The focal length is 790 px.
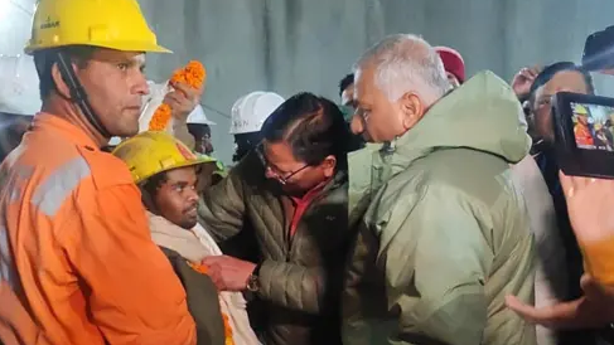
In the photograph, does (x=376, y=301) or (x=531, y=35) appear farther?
(x=531, y=35)

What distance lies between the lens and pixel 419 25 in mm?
6777

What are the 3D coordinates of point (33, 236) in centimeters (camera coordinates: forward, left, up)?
(169, 59, -14)

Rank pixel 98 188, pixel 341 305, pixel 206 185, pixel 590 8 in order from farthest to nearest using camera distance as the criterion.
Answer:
pixel 590 8 → pixel 206 185 → pixel 341 305 → pixel 98 188

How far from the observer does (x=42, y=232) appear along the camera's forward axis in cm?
167

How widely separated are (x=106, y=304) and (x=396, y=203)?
720 mm

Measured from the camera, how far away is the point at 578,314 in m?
2.39

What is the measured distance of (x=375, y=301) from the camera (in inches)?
86.8

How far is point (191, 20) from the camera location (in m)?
6.90

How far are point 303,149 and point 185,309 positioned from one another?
1038mm

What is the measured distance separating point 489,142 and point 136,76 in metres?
0.92

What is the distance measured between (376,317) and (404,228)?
1.38 feet

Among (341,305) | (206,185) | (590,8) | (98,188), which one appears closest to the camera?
(98,188)

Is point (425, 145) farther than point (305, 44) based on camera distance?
No

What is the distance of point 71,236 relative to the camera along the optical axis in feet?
5.47

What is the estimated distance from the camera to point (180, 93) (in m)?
3.74

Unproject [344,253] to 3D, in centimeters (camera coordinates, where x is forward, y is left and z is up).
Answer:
(273, -13, -28)

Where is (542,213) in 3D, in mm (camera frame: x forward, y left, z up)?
(2718, -817, -142)

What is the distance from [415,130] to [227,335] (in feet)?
3.12

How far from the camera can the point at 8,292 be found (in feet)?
5.72

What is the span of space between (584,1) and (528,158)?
3.83m

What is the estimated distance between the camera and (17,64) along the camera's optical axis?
338 centimetres

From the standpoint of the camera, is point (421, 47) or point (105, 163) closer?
point (105, 163)
